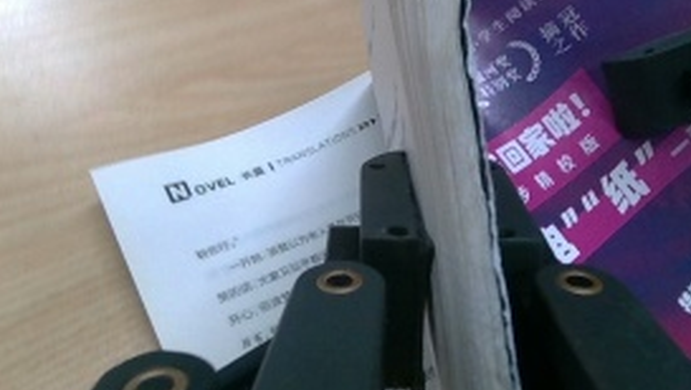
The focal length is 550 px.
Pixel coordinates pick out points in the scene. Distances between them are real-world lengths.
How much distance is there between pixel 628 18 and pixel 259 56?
0.133 meters

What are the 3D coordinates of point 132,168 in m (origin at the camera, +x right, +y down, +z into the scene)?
(-0.063, -0.008, 0.169)

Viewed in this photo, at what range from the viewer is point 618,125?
158mm

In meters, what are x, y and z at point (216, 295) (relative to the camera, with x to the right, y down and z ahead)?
(-0.033, 0.026, 0.146)

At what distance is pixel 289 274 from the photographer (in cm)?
15.4

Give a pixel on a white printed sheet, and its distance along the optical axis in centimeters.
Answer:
(236, 219), 16.3 centimeters

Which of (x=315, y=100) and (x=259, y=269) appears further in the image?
(x=315, y=100)

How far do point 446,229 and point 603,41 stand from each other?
0.119 metres

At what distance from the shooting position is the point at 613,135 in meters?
0.158

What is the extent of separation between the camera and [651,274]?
0.141 meters

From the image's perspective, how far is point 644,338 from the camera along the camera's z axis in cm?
6.0

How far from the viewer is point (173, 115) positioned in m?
0.191

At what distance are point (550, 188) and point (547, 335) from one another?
0.315ft

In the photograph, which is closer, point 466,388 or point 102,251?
point 466,388

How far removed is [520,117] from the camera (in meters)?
0.163

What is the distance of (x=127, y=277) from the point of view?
147mm

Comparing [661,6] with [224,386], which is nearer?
[224,386]
